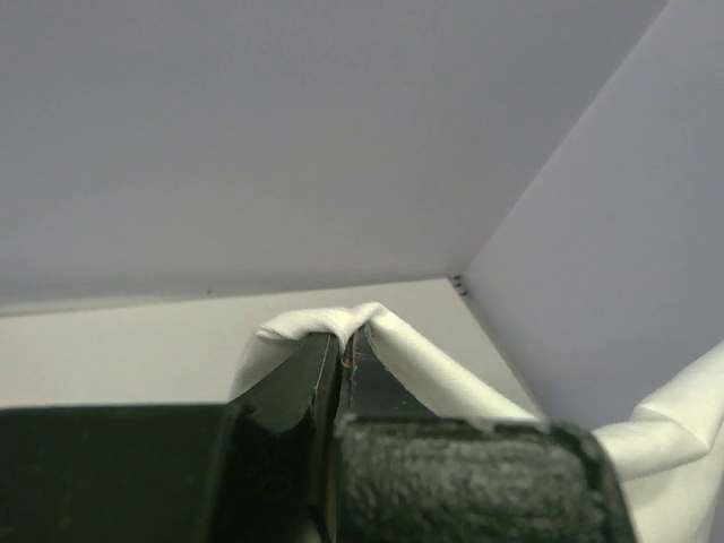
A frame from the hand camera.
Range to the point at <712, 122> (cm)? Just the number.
69.0
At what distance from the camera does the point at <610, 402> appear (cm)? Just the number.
87.6
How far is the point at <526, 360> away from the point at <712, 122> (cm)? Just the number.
58.4
